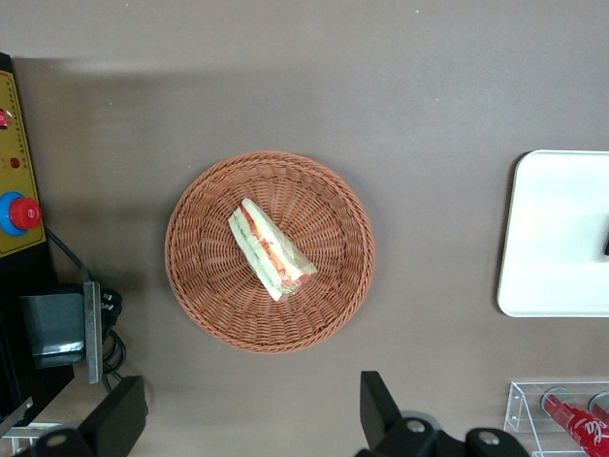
> At what distance from the camera does the spot at pixel (245, 90) appear, in metres? Tell me briefly.
The depth at the spot at pixel (245, 90) is 0.529 m.
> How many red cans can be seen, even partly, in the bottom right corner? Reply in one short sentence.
Two red cans can be seen there.
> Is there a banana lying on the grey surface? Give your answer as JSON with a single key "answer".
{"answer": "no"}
> Is the camera closer to the spot at pixel (480, 402) than to the spot at pixel (208, 313)? (Y/N)
N
> What is the distance between the camera and the basket @ (197, 287), in metres? Answer in a sentence.
The z-distance from the camera to the basket @ (197, 287) is 0.553 m.
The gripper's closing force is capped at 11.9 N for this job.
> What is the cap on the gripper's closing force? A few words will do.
11.9 N
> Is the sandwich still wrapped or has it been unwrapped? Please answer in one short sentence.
The sandwich is still wrapped in clear plastic.
